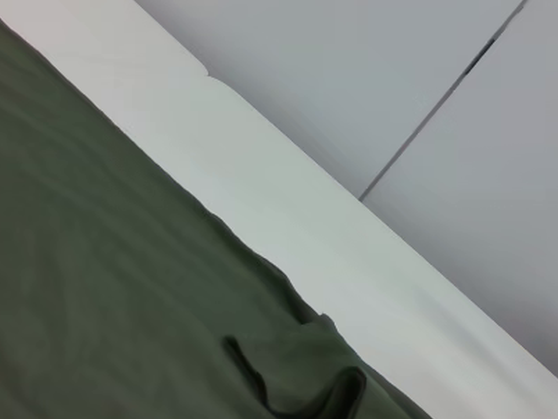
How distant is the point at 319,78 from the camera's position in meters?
0.887

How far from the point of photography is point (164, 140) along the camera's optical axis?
63.1 cm

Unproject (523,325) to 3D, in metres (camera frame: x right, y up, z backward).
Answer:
(0.244, -0.116, -0.849)

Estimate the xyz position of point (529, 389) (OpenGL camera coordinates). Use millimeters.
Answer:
(210, -151, -716)

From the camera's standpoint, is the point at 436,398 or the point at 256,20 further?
the point at 256,20

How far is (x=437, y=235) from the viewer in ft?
2.844

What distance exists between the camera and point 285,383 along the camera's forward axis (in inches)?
17.13

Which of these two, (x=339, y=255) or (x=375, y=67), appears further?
(x=375, y=67)

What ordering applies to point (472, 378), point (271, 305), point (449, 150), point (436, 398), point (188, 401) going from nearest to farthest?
point (188, 401) → point (271, 305) → point (436, 398) → point (472, 378) → point (449, 150)

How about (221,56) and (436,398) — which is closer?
(436,398)

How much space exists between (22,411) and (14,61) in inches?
12.31

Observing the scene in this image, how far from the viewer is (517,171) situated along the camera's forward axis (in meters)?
0.828

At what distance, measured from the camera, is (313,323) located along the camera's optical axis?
495 mm

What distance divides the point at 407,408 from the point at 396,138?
437 mm

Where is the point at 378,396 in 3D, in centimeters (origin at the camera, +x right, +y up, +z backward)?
(4.7, -8.9, -40.4)

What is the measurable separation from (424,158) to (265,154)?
18.3 centimetres

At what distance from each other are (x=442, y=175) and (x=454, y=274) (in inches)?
4.01

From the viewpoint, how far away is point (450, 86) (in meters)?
0.839

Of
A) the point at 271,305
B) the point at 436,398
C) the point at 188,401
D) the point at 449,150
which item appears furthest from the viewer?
the point at 449,150

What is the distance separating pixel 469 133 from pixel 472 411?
331 mm

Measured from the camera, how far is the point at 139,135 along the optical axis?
609 mm

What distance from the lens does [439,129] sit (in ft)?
2.787

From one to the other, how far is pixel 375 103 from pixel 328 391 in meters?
0.500
